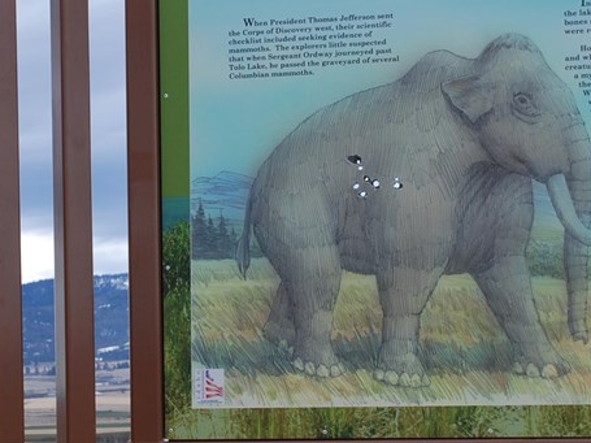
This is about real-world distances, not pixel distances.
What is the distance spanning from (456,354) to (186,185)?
124cm

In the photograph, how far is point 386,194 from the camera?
602 centimetres

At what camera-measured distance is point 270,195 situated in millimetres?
6013

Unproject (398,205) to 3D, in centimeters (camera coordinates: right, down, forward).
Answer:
(40, -6, 600)

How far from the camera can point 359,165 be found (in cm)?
601

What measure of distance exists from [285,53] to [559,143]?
3.68ft

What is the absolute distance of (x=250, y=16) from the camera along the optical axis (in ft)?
19.9

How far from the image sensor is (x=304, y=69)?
238 inches

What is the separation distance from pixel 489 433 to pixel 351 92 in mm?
1421

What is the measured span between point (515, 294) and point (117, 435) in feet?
9.01

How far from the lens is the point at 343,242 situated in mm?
6000

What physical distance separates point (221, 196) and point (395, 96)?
0.80 meters

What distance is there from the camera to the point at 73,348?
588 centimetres

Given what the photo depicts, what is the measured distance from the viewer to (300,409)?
5.98 meters

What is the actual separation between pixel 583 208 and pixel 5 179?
7.37 feet

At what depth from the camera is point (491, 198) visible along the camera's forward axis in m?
6.00

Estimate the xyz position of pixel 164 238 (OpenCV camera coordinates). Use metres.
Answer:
(-0.53, 0.07, 6.05)

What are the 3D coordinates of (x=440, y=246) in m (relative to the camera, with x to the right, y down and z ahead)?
(0.56, 0.09, 5.97)
